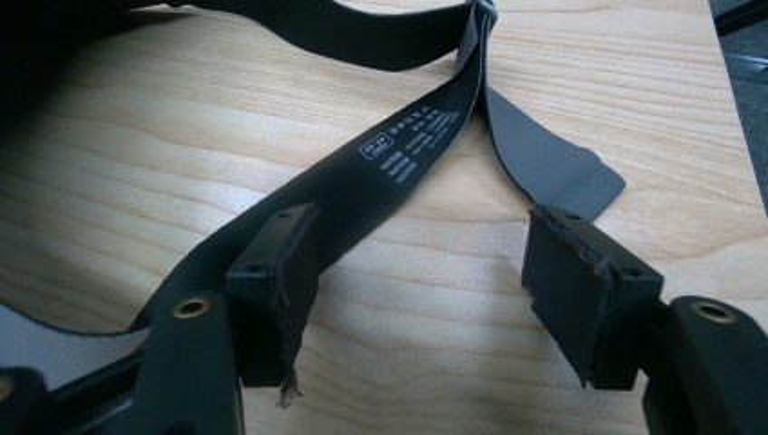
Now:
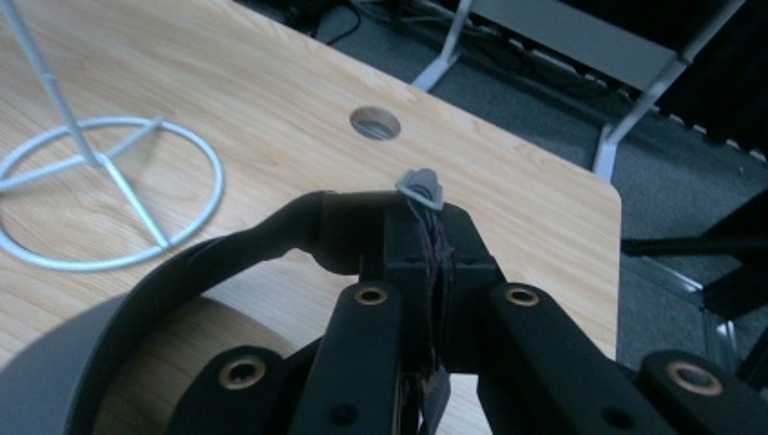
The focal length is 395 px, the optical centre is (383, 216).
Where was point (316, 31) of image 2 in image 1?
out of view
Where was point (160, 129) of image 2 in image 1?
out of view
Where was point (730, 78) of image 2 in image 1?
out of view
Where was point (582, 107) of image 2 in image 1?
out of view
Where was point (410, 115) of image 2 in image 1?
out of view
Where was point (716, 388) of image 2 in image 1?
on the gripper
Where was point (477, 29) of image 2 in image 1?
out of view
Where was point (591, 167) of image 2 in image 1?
out of view
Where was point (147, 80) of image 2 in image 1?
out of view
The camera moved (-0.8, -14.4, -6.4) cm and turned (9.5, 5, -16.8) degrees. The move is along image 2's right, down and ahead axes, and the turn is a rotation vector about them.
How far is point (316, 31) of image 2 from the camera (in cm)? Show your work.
In image 1: out of view, so can't triangulate
Depth by eye ≈ 159.6 cm
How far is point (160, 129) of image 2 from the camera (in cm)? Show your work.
In image 1: out of view, so can't triangulate
Depth by eye ≈ 31.1 cm
